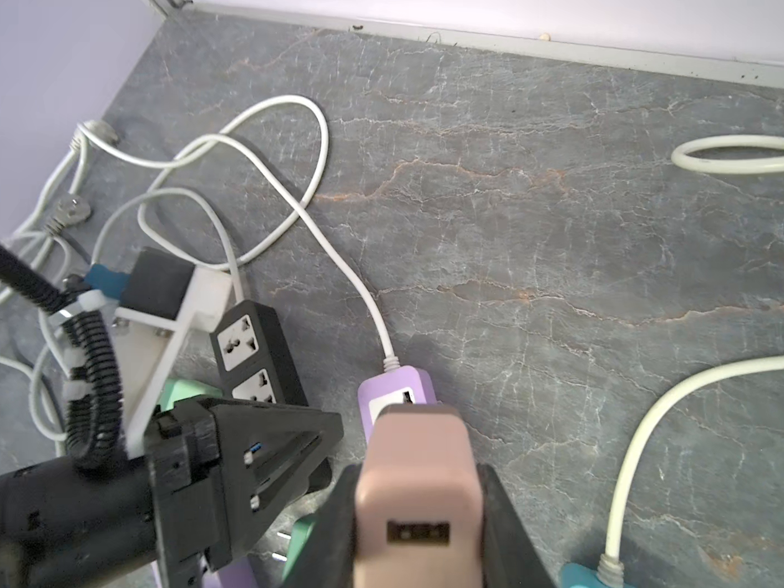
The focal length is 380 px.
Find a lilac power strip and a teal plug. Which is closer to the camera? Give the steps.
Lilac power strip: at (404, 387), depth ≈ 26.5 cm
Teal plug: at (577, 576), depth ≈ 21.5 cm
Depths: 21.5 < 26.5
Closer to the camera: teal plug
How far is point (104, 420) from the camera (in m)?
0.163
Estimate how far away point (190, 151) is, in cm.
45.3
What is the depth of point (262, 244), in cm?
37.5
